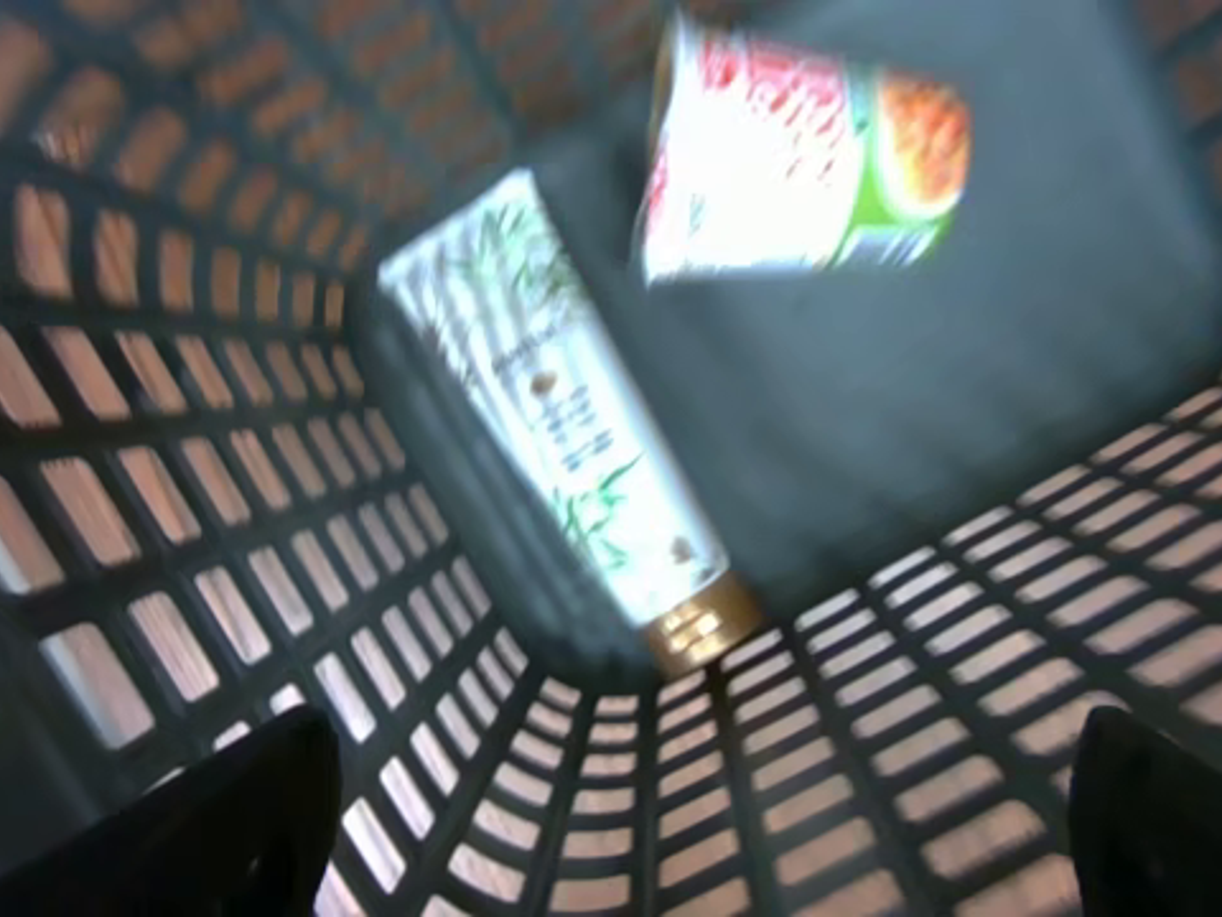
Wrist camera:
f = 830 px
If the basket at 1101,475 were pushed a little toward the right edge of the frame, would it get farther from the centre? yes
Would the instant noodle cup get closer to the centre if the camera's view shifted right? yes
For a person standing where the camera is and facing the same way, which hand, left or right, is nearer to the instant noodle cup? right
